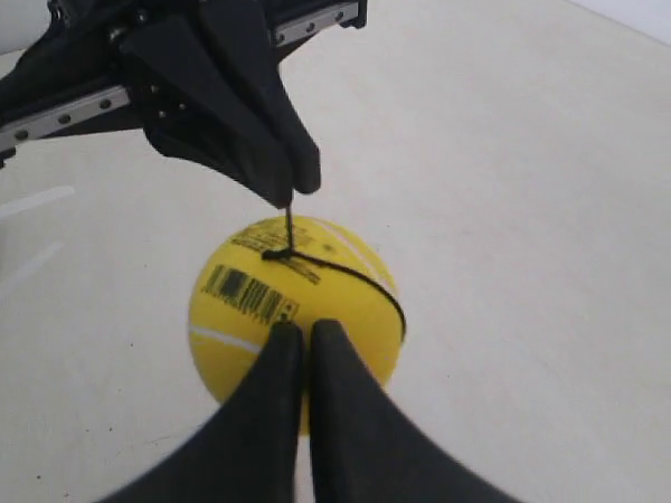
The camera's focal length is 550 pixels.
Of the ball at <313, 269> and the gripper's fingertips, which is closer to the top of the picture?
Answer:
the ball at <313, 269>
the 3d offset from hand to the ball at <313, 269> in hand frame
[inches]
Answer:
0.0 inches to the right, then 0.7 inches up, then 0.2 inches forward
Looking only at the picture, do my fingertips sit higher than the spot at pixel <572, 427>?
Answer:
yes
